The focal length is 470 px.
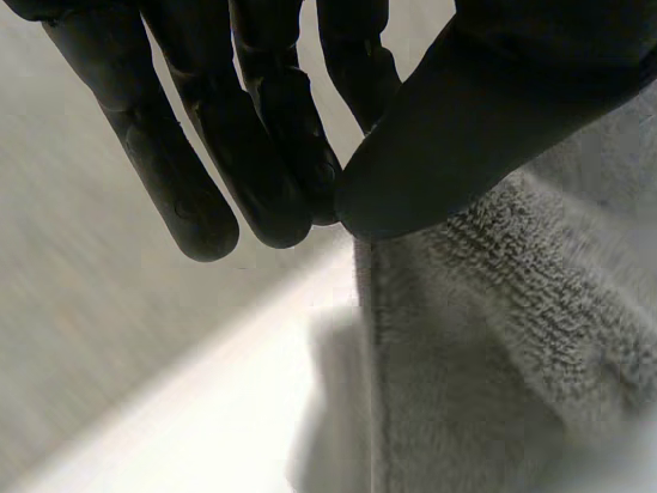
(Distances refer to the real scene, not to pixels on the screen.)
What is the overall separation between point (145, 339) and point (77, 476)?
198 mm

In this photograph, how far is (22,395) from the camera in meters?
0.65

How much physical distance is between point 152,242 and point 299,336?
0.29 m

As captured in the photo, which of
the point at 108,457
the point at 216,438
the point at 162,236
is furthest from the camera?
the point at 162,236

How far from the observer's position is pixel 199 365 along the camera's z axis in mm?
676

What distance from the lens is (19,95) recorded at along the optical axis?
62.2 centimetres

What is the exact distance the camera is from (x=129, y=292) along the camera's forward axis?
69.1 cm

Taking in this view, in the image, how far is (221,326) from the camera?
0.75 metres

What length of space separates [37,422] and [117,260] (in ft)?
0.82

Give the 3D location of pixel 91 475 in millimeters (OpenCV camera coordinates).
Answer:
(-281, 272, 551)

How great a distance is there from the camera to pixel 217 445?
1.475 ft

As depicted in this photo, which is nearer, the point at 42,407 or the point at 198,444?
the point at 198,444

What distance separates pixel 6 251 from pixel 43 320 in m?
0.10

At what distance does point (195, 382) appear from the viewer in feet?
2.06

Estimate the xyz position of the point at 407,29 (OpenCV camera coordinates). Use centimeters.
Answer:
(14.2, -39.2, 84.6)

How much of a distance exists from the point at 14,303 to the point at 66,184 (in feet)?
0.57

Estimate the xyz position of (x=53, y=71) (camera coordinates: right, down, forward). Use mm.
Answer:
(-372, -237, 636)

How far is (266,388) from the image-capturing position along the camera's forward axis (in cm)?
49.7

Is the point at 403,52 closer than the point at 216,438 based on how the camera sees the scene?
No

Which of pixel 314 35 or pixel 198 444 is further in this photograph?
pixel 314 35

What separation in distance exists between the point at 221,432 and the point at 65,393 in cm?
33.4

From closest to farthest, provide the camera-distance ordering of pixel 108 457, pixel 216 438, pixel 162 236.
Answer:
1. pixel 216 438
2. pixel 108 457
3. pixel 162 236

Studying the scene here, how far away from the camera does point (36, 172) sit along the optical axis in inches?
25.04
